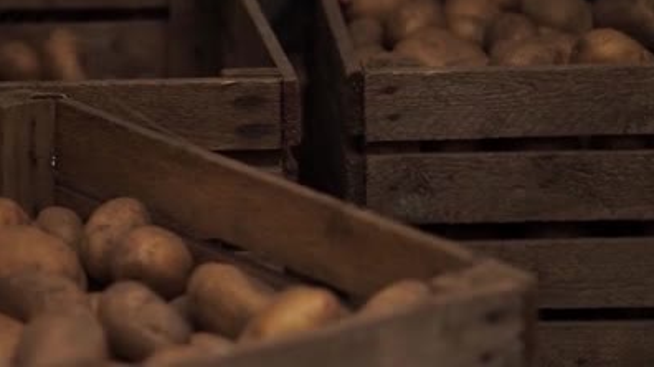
What's the distance to the wooden crate seen at (116,30) from the camera position (centimeters)?
Answer: 324
What's the distance to the potato seen at (294,314) from the camera position (centimeters)?
Answer: 219
What's the distance to the wooden plank seen at (243,204) from the camera position (centimeters)?
Answer: 241
In three-dimensional space, how far apart are the wooden crate seen at (116,30) and the potato seen at (294,314) (centimeters)?
Answer: 109
